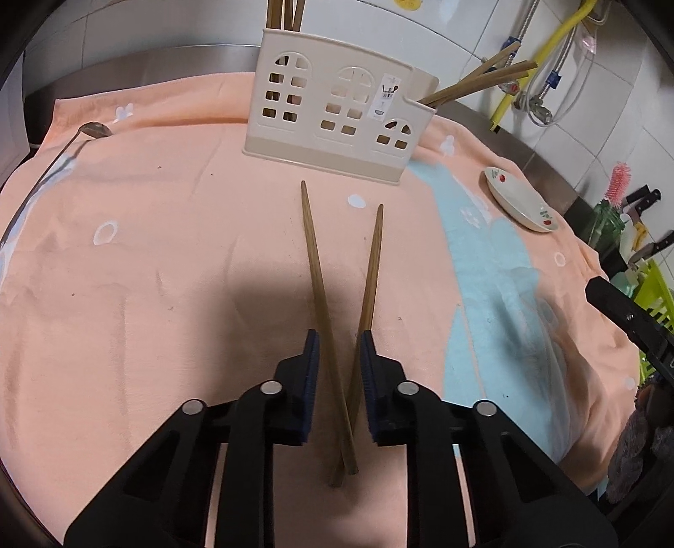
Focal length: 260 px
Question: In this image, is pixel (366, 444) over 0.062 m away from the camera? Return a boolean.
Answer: true

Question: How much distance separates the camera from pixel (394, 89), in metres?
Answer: 0.201

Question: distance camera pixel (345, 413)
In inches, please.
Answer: 4.9

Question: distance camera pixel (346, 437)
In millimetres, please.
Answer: 118

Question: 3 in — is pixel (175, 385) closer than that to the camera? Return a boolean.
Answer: false

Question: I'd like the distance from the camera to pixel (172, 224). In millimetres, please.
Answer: 167

